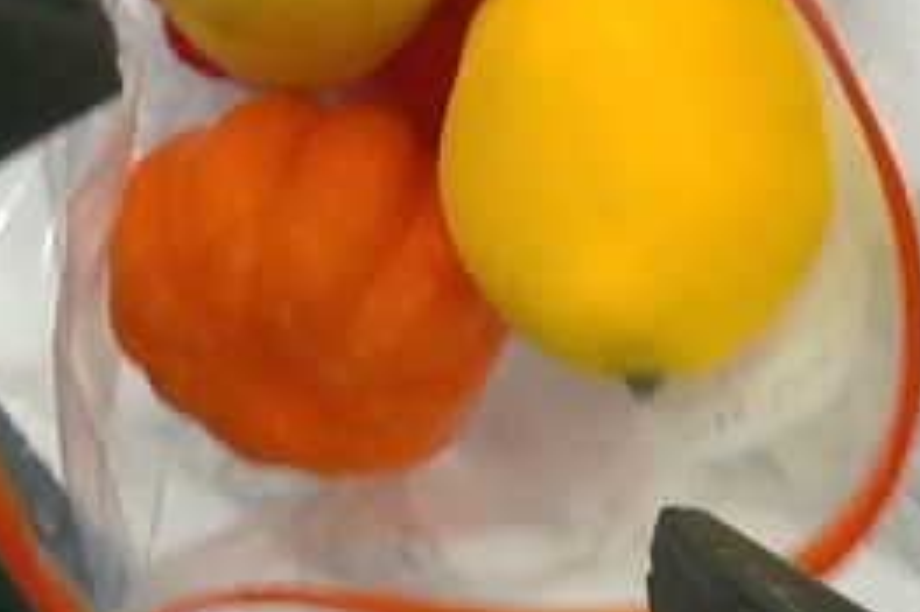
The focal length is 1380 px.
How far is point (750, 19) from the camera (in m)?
0.226
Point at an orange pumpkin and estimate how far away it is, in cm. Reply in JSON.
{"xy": [299, 306], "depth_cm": 25.3}
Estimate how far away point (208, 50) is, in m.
0.265
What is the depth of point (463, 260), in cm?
24.7
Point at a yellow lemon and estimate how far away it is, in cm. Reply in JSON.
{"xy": [634, 131], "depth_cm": 21.9}
